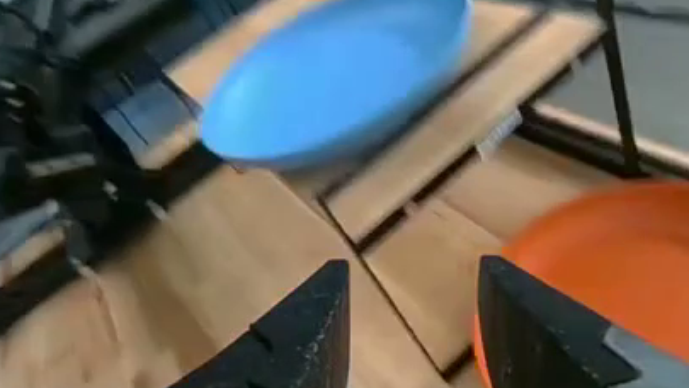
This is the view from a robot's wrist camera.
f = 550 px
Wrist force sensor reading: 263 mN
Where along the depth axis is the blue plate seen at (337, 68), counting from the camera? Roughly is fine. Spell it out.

thirty-eight centimetres

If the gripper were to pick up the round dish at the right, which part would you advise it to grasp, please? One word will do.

Rim

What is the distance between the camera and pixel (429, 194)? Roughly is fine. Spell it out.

twenty-nine centimetres

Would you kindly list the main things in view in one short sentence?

In view are a blue dish, an orange dish, wooden boards, a black frame, dark equipment at the left and two gripper fingers.

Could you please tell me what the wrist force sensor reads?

It reads 263 mN.

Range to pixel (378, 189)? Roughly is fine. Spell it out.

twenty-seven centimetres

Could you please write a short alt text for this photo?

A blurry, tilted view from a gripper shows two colourful round dishes near wooden boards with a black frame.

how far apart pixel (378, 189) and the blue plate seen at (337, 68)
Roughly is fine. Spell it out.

fourteen centimetres

